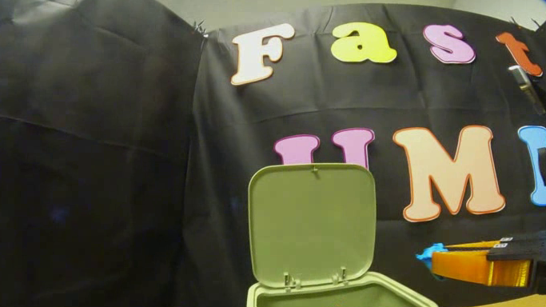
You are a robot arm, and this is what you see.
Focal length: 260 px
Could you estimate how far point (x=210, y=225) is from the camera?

About 81.2 cm.

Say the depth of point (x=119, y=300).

About 44.6 cm.

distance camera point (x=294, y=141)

About 79.3 cm.

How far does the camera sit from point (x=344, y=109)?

About 76.6 cm.

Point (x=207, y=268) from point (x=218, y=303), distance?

About 15.8 cm.

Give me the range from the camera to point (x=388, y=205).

About 64.9 cm.

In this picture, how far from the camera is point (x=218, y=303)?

About 74.1 cm.

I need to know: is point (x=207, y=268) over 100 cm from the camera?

No.

